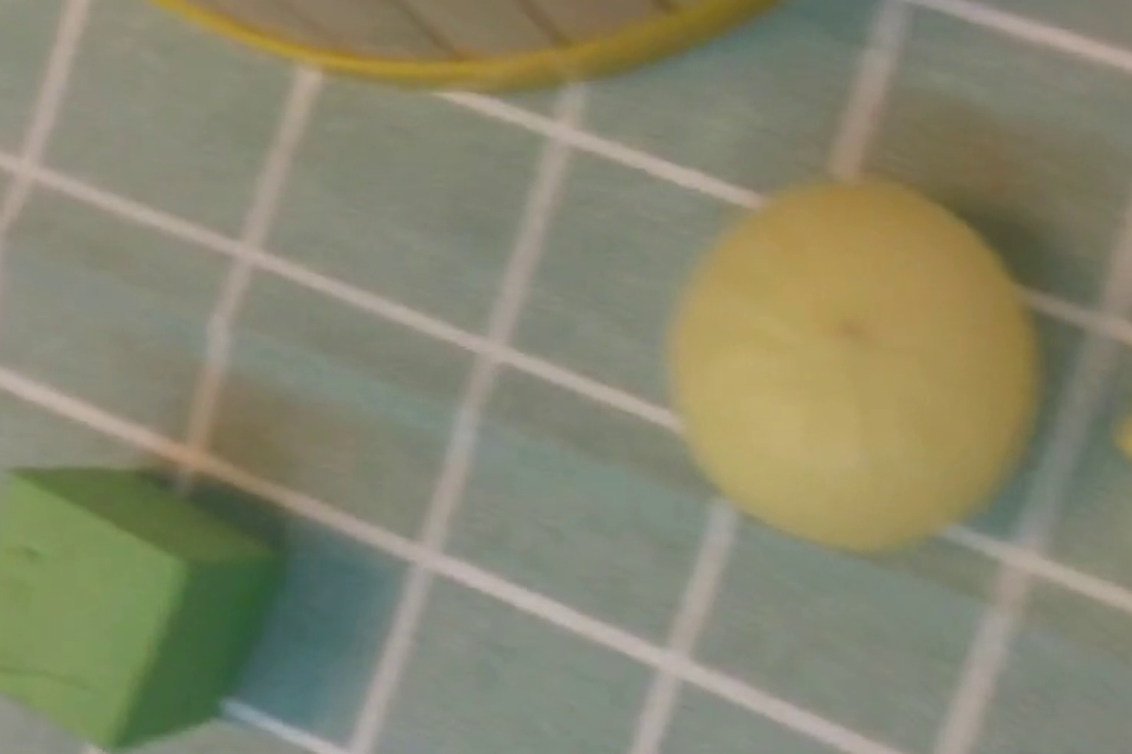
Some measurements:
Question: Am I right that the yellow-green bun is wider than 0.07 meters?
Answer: no

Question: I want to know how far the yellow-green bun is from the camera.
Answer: 0.200 meters

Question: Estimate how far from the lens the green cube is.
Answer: 0.228 meters

